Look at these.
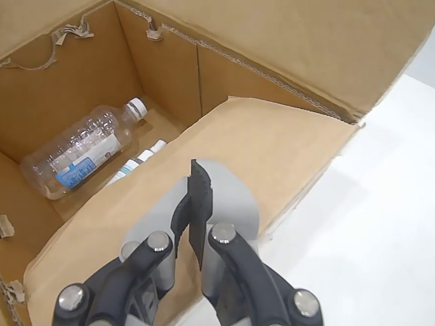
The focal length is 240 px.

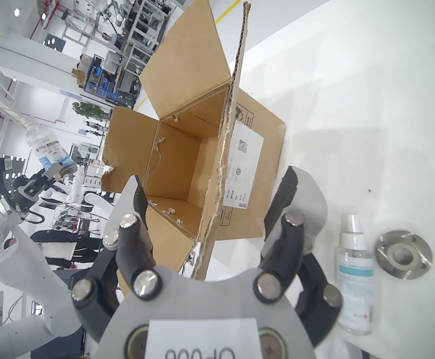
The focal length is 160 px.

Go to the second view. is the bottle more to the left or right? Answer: Right
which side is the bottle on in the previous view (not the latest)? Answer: Left
